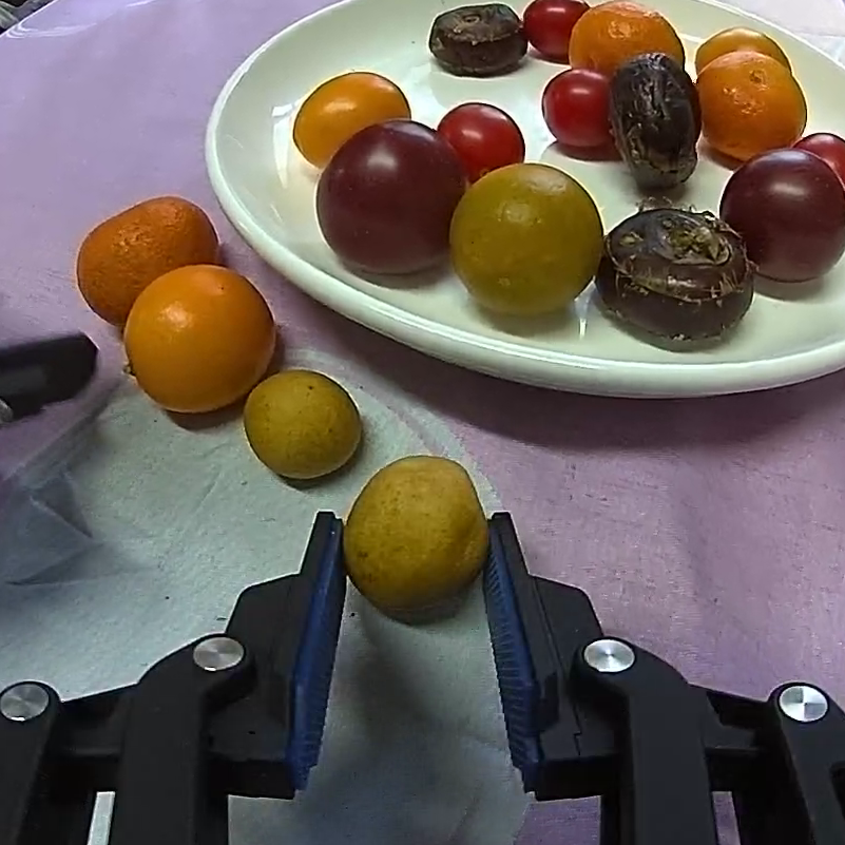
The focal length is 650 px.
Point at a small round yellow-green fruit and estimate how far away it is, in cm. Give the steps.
Pixel: (303, 428)
Edges: (249, 445), (353, 403)
Apparent size = √((353 - 249)² + (445 - 403)²) = 112 px
Physical size ≈ 2.6 cm
Distance from the camera = focal length · physical size / apparent size = 650 · 2.6 / 112 = 15.1 cm
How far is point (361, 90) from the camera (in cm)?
19.2
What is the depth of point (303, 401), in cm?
14.4
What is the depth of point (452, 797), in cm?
10.5
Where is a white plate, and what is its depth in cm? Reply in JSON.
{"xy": [801, 332], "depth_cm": 15.2}
